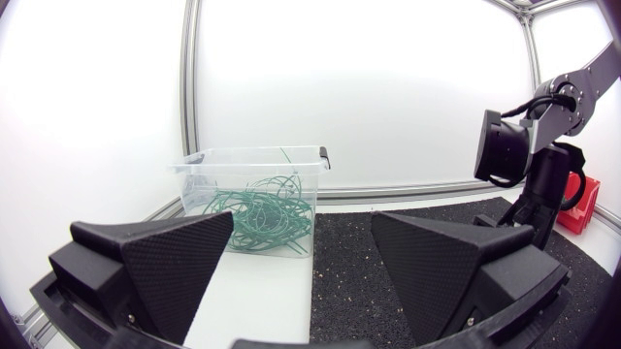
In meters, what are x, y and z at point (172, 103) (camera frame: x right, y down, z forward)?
(-0.365, -0.155, 0.532)

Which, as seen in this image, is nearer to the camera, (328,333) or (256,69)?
(328,333)

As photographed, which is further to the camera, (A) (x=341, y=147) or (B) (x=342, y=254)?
(A) (x=341, y=147)

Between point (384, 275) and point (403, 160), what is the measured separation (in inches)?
16.08

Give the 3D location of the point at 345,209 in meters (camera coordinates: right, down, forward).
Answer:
(0.117, 0.136, 0.559)

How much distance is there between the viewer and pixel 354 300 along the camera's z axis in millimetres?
241

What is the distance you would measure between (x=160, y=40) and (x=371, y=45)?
0.582 metres

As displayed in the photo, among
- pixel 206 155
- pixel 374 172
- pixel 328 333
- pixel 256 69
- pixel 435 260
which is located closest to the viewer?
pixel 435 260

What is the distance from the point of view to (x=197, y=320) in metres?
0.206

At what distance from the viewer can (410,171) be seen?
0.612m

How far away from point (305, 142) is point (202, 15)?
54.1 centimetres

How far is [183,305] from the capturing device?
0.202 ft

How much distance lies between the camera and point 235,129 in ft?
2.040

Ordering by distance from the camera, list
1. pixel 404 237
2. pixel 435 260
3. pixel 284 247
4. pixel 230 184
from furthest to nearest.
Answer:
pixel 284 247, pixel 230 184, pixel 404 237, pixel 435 260

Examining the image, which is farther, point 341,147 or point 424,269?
point 341,147

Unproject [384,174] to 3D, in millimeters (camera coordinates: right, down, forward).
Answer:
(247, 50, 619)

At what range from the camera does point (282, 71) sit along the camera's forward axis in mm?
580

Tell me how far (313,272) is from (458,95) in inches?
25.99

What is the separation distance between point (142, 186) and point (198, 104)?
0.313 metres

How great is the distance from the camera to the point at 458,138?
0.579 meters

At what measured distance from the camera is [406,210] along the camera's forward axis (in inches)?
19.42

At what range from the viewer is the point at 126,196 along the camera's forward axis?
354mm

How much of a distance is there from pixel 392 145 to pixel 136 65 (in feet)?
2.309
